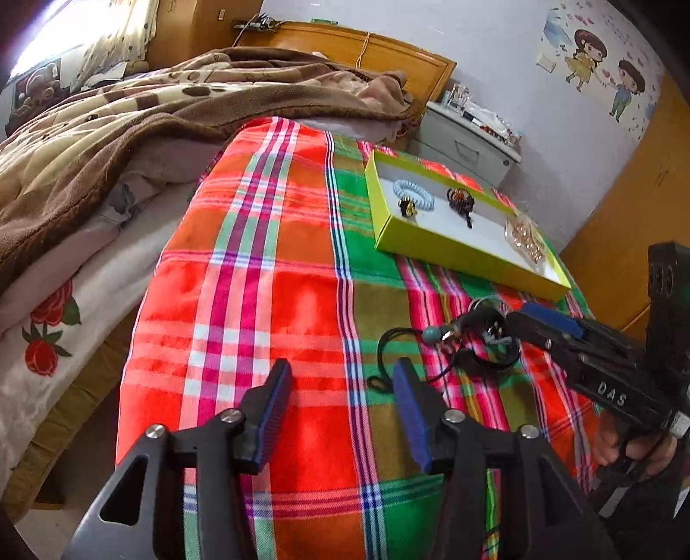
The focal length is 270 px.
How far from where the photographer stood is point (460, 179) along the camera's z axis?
409 mm

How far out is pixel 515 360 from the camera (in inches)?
6.53

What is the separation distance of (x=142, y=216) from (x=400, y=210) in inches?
13.89

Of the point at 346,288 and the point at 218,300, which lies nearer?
the point at 218,300

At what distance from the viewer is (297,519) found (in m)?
0.086

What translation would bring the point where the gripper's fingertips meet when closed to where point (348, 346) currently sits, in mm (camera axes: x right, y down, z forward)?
(4, -5, 21)

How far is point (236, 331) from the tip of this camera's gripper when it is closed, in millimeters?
58

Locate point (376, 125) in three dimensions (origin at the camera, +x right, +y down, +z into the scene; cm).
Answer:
(9.5, -46.7, 61.2)

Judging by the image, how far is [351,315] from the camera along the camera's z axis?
0.165 m

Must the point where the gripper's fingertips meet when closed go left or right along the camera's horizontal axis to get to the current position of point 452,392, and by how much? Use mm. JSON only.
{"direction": "right", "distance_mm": 72}

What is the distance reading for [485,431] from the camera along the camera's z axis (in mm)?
70

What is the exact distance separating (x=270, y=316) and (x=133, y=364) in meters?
0.084

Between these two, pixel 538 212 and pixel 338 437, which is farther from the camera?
pixel 538 212

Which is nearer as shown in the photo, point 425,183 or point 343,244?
point 343,244

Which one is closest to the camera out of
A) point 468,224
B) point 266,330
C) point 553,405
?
point 266,330

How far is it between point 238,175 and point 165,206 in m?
0.193

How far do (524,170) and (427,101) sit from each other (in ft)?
2.051

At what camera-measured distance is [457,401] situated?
0.150 meters

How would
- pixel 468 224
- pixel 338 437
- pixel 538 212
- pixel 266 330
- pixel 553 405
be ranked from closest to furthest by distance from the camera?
pixel 338 437
pixel 266 330
pixel 553 405
pixel 468 224
pixel 538 212

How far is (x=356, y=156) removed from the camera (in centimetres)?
32.7

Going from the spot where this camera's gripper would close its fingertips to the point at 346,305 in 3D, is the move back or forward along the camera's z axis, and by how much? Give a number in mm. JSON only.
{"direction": "forward", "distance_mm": 37}

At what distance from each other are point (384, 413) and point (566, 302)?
35.6 cm

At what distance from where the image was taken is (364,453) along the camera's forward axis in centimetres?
11.6

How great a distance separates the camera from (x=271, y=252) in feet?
0.575

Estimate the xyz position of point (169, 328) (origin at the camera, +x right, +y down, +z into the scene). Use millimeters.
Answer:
(-94, 18, 122)

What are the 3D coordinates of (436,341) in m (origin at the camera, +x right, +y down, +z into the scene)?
(0.063, 0.030, 0.167)

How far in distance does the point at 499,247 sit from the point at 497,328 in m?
0.167
